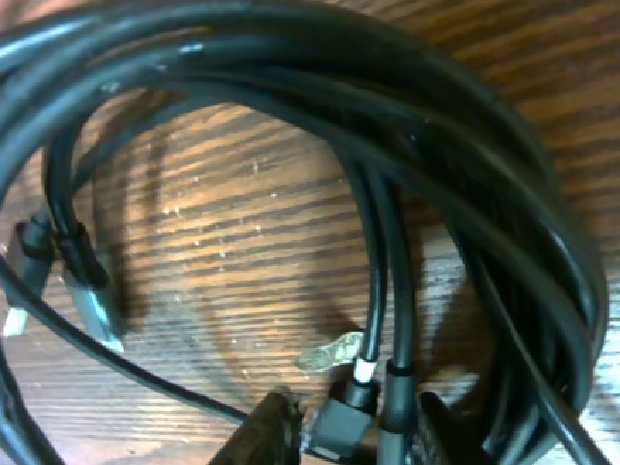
- The smaller plug at column 30, row 249, left of the hand or right of it?
- With respect to the fingers, the smaller plug at column 30, row 249 is located on the left.
- What up/down adjustment of the end effector, in its own frame, centers it on the smaller plug at column 30, row 249?
- In the gripper's frame, the smaller plug at column 30, row 249 sits relative to its pointing line, up or down, at 2.1 centimeters up.
- From the camera, how far is the smaller plug at column 30, row 249?
- The smaller plug at column 30, row 249 sits 11.8 centimeters from the camera.
